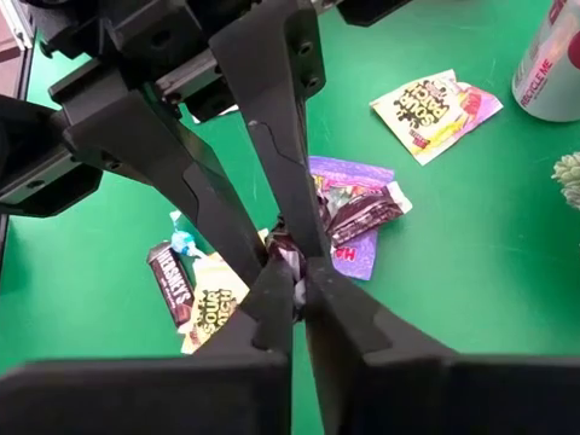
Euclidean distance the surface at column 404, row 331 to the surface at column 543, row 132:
32.6 centimetres
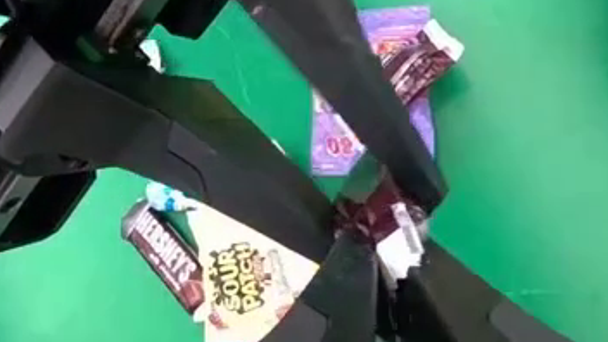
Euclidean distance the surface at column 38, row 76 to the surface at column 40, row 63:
0.3 centimetres
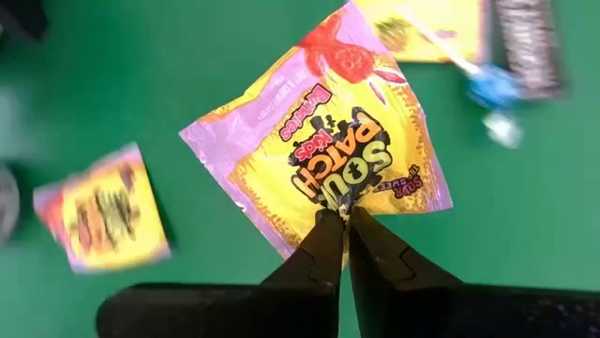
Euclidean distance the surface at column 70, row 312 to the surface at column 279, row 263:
15.0 centimetres
